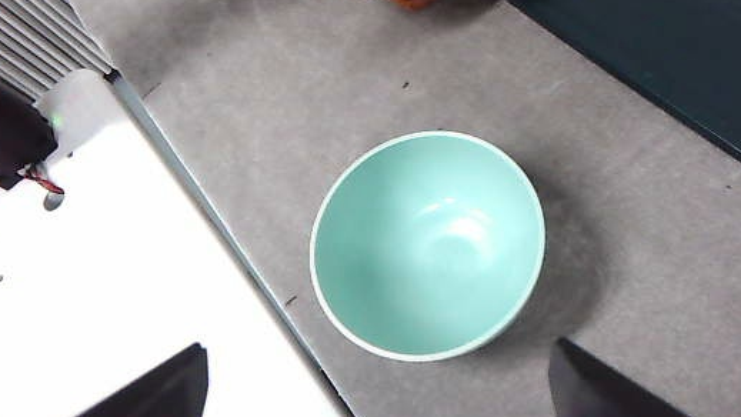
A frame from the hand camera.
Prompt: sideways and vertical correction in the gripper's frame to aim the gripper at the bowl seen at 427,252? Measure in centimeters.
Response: It's 3 centimeters right and 9 centimeters down in the gripper's frame.

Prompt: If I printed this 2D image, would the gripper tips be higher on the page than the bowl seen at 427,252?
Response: No.

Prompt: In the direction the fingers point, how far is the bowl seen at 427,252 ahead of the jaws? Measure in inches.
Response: Close to 9 inches.

